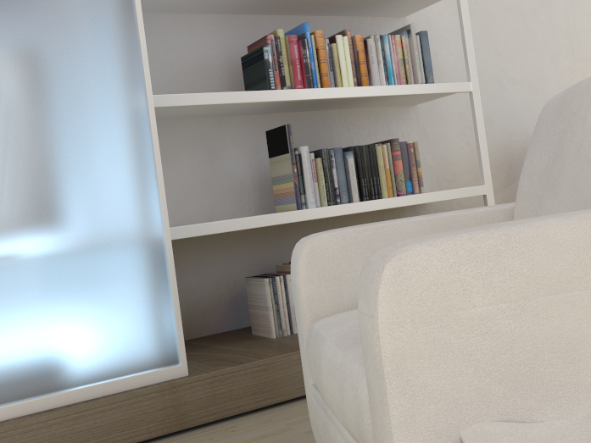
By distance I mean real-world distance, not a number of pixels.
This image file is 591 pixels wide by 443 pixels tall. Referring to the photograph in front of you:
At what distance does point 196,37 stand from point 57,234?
1287mm

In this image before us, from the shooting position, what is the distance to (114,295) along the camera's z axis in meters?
2.30

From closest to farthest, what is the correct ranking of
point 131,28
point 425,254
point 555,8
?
point 425,254
point 131,28
point 555,8

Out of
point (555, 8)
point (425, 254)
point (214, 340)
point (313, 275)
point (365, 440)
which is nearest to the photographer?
point (425, 254)

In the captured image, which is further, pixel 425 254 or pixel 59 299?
pixel 59 299

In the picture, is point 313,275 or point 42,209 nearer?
point 313,275

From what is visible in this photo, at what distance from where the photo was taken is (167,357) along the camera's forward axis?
237cm

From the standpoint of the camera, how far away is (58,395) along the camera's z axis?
221 cm

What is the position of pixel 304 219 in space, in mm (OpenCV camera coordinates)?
(36, -7, 2869)

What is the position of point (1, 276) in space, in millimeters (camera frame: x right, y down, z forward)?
(-824, 153, 2154)

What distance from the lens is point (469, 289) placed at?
3.61ft

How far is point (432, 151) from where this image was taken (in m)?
3.75

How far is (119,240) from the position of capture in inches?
91.0

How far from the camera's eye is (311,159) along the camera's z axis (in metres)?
2.98

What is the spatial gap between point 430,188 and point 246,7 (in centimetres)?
129

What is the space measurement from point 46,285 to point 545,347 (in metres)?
1.54

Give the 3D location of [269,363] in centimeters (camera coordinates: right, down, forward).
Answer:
(-9, 47, 250)

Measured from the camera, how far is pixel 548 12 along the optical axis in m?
4.20

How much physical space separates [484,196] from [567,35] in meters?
1.54

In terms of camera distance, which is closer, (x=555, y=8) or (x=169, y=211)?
(x=169, y=211)

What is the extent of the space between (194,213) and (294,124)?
0.63 m

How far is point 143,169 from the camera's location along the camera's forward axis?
2356mm

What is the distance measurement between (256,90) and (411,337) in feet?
6.63
